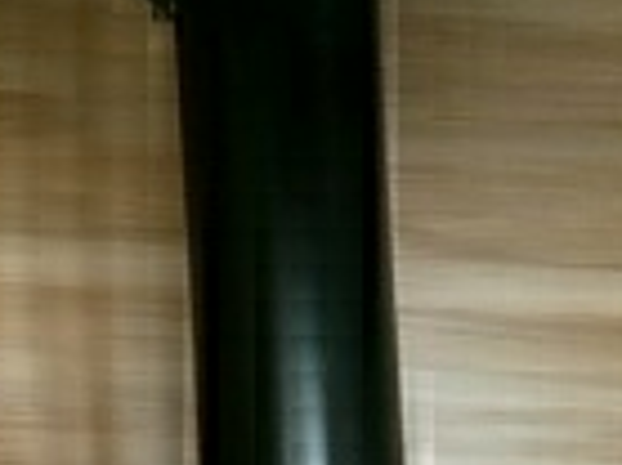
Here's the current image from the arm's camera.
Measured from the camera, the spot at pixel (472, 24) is 0.216m away.
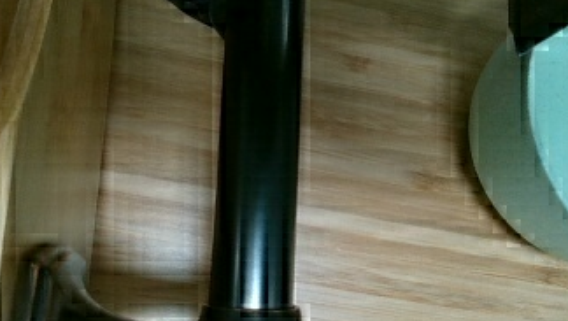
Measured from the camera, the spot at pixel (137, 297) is 0.198m away.
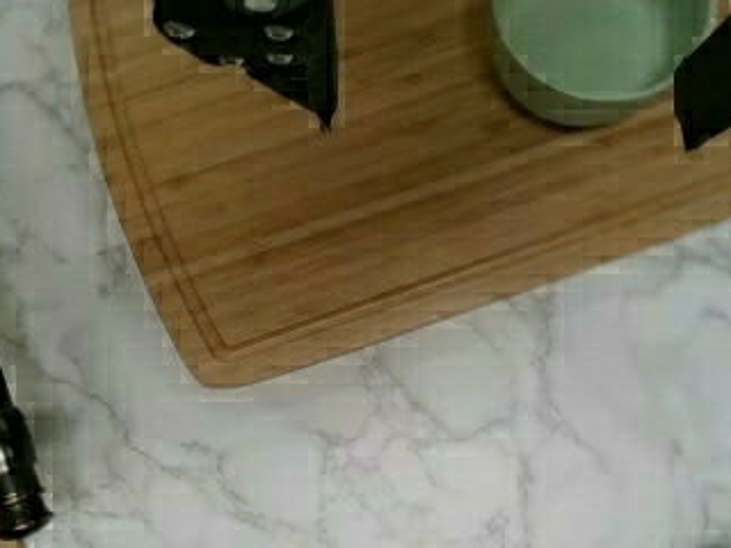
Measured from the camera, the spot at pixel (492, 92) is 0.416m away.
